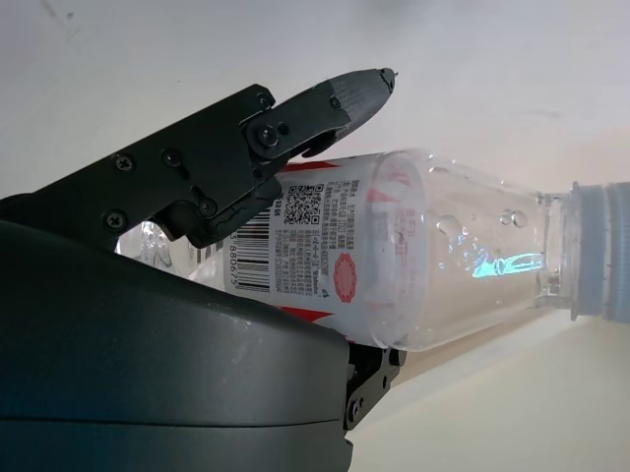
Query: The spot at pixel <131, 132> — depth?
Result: approx. 8 in
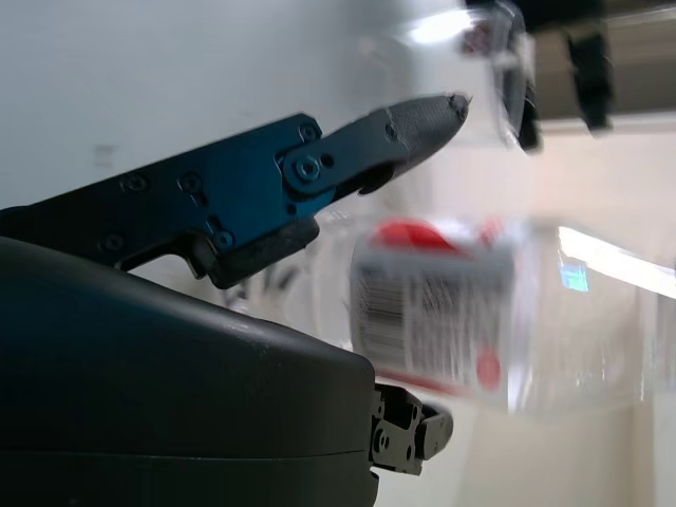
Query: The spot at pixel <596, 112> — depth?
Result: approx. 13 in
